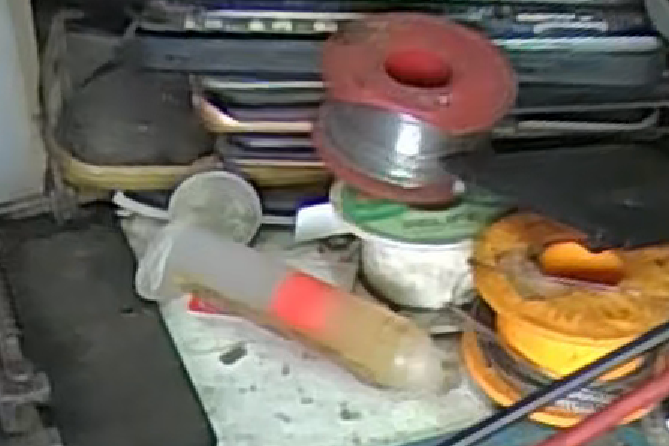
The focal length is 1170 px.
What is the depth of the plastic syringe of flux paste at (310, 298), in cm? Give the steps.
Edge pixels: (142, 255), (446, 370)
Real size ≈ 8.5 cm
Size in pixels = √((446 - 142)² + (370 - 255)²) = 325 px
Depth = focal length · real size / size in pixels = 1170 · 8.5 / 325 = 30.6 cm
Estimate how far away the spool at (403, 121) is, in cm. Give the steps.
Edge pixels: (318, 109), (512, 109)
Real size ≈ 5.4 cm
Size in pixels = 512 - 318 = 194 px
Depth = focal length · real size / size in pixels = 1170 · 5.4 / 194 = 32.6 cm
